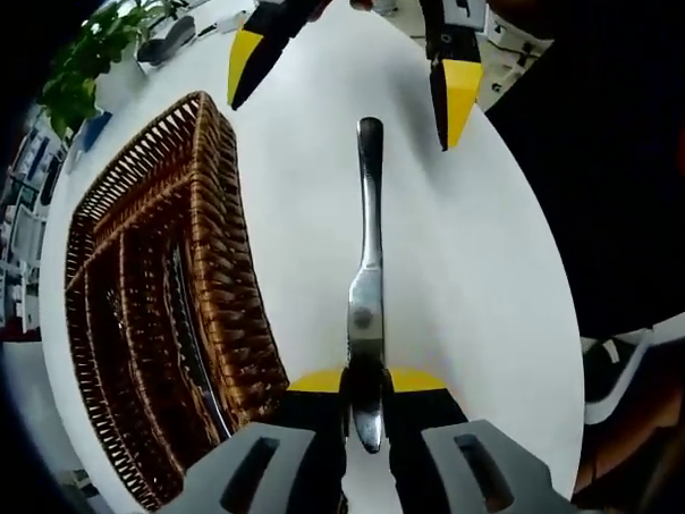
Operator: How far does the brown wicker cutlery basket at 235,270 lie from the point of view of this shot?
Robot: 123 millimetres
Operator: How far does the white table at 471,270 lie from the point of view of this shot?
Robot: 131 millimetres
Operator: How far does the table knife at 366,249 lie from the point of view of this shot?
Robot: 138 millimetres
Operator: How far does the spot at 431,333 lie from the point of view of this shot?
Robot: 127 millimetres
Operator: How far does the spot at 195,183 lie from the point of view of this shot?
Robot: 107 millimetres
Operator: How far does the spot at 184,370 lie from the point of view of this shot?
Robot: 132 millimetres
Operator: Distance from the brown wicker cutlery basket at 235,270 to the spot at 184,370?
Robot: 93 millimetres
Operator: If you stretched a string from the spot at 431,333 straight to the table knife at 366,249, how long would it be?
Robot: 62 millimetres
